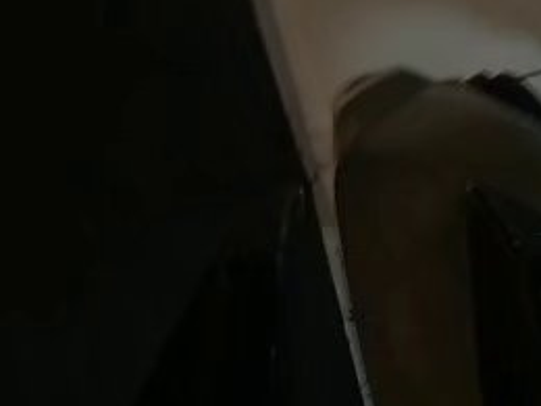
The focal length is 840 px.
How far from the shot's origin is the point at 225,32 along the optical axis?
562 millimetres

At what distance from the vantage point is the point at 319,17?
22.25 inches

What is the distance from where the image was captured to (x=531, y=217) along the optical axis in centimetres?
9.6

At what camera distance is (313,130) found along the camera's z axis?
58.1 cm

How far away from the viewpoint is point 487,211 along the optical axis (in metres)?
0.100
